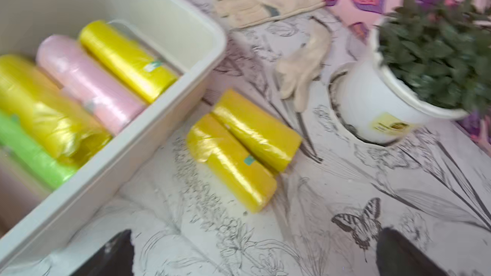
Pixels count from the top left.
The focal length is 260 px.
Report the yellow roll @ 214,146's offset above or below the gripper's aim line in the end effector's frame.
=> 4.2 in down
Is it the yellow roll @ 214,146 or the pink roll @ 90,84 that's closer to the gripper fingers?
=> the yellow roll
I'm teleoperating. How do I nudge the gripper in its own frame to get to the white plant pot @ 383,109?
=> 7.0 in to the right, 3.4 in down, 10.4 in forward
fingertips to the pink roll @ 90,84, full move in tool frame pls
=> 7.5 in to the left, 1.0 in down, 8.0 in forward
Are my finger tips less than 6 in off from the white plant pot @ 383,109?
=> no
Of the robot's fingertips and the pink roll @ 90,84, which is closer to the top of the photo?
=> the pink roll @ 90,84
